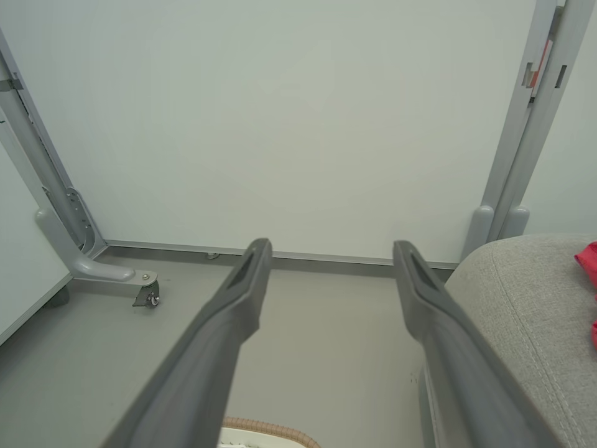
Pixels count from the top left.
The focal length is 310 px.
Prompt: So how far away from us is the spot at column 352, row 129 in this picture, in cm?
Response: 60.8 centimetres

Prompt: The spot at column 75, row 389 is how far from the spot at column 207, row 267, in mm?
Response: 415 millimetres

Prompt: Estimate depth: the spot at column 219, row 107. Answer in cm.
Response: 64.6 centimetres

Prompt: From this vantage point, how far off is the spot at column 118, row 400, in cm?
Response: 56.4 centimetres

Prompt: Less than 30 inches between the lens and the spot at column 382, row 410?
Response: yes

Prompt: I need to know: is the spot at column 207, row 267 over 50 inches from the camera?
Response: no

